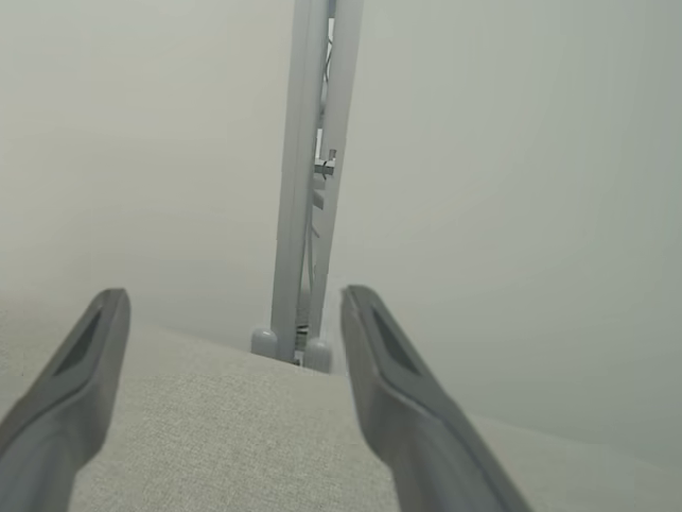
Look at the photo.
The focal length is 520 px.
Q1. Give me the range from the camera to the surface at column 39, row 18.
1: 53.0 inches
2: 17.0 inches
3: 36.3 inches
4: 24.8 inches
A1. 4: 24.8 inches

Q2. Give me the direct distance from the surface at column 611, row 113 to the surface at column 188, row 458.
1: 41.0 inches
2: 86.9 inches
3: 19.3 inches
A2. 3: 19.3 inches

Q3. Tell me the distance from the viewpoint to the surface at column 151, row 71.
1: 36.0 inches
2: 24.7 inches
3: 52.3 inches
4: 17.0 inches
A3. 2: 24.7 inches

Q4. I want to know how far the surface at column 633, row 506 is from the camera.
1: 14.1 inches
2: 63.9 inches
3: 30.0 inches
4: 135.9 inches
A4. 1: 14.1 inches

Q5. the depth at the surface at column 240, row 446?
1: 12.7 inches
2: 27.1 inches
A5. 1: 12.7 inches

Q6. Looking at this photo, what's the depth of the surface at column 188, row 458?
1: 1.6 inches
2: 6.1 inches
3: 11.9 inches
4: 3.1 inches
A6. 3: 11.9 inches

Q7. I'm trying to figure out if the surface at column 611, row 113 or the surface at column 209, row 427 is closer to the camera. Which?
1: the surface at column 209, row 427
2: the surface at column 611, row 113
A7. 1: the surface at column 209, row 427

